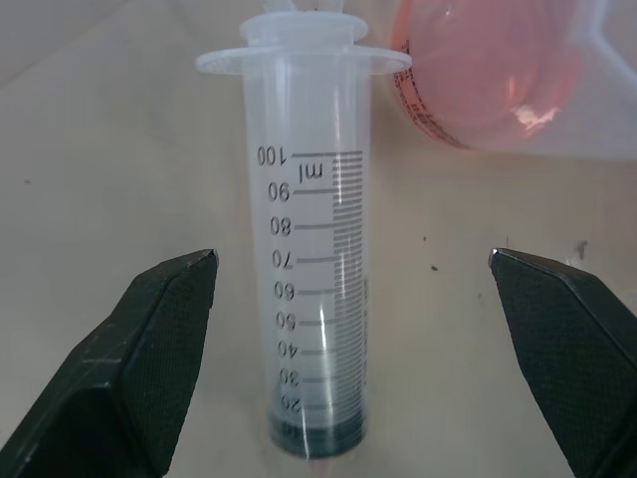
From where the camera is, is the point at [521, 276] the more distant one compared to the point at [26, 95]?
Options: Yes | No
No
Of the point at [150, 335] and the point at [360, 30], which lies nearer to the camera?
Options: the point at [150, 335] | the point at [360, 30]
the point at [150, 335]
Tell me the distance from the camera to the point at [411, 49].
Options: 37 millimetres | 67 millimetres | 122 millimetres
122 millimetres
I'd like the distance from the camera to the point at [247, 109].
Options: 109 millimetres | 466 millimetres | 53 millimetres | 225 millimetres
109 millimetres
